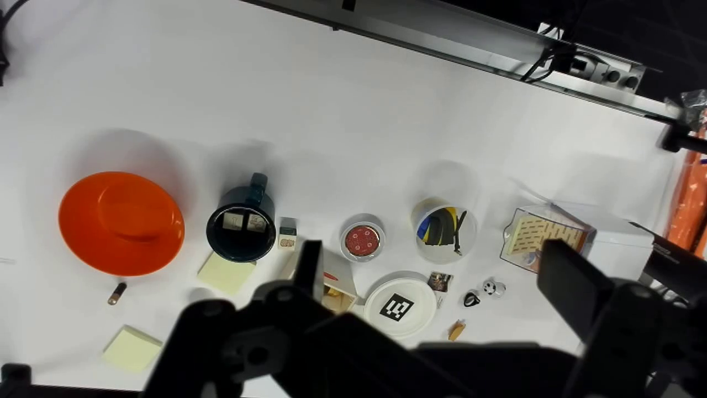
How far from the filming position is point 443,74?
672mm

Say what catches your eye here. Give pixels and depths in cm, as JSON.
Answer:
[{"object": "black-and-white marker", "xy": [397, 307], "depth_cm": 83.7}, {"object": "orange bowl", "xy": [121, 220], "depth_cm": 66.8}, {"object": "red disc", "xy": [362, 241], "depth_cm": 75.7}, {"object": "dark mug", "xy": [241, 244], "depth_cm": 66.4}]

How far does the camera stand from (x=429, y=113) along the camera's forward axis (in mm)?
694

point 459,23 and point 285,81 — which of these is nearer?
point 285,81

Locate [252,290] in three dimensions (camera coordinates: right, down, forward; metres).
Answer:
(-0.196, 0.168, 0.772)

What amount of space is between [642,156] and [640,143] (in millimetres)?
27

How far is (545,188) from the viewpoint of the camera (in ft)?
2.565

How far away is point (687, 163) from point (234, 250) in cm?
88.2

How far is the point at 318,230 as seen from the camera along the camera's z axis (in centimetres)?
74.6

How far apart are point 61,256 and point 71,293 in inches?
2.95

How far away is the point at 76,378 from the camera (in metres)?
0.789

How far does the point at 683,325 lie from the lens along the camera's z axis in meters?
0.110

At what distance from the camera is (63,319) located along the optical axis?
2.422 feet

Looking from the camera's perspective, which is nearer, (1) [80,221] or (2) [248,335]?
(2) [248,335]

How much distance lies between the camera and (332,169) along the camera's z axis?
0.707 meters

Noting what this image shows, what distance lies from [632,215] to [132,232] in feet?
3.138

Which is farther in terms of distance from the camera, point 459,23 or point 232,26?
point 459,23

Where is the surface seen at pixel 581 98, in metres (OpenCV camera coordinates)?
(0.403, -0.186, 0.724)
